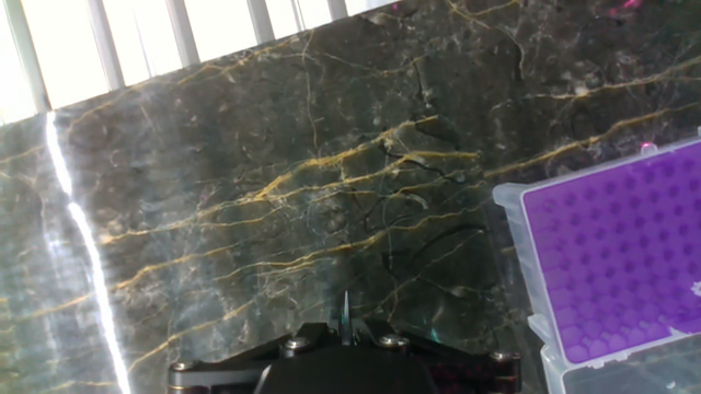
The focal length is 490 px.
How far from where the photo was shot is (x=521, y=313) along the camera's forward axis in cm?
25.8

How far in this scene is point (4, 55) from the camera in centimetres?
24.6

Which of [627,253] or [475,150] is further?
[475,150]

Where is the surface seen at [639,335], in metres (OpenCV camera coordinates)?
(0.123, 0.062, 0.215)

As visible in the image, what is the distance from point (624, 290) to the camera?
21.4cm

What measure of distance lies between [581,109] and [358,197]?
0.120m

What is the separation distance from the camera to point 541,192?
209mm

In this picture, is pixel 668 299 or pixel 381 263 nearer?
pixel 668 299

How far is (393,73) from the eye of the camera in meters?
0.248

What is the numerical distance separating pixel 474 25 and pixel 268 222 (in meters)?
0.143

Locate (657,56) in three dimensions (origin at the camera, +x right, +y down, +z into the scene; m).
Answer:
(0.153, -0.068, 0.249)

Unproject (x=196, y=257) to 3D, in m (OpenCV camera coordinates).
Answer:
(-0.080, 0.033, 0.253)

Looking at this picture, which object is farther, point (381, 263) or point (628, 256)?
point (381, 263)

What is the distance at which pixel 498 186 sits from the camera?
251mm

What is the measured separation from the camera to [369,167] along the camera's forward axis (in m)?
0.251

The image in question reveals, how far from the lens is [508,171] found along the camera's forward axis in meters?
0.252

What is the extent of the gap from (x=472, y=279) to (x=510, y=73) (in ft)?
0.349

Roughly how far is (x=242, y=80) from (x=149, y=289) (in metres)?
0.116

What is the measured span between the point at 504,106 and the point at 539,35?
3.9 centimetres

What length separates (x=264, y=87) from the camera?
247 millimetres

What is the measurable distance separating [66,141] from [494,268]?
225 mm
